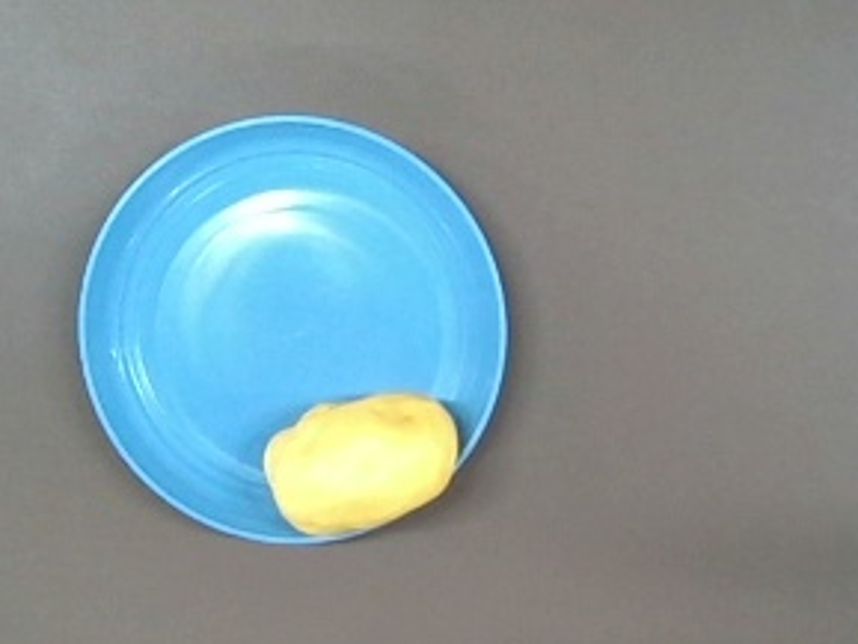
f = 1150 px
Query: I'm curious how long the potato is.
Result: It's 8.7 cm long.
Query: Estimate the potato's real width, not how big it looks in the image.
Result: It measures about 5.8 cm.
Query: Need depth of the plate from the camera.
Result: That's 55.2 cm.
